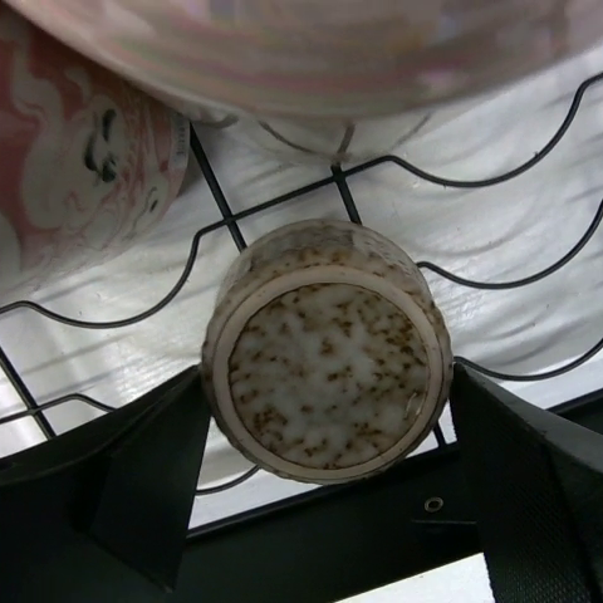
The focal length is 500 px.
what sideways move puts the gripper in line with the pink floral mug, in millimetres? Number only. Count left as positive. +40
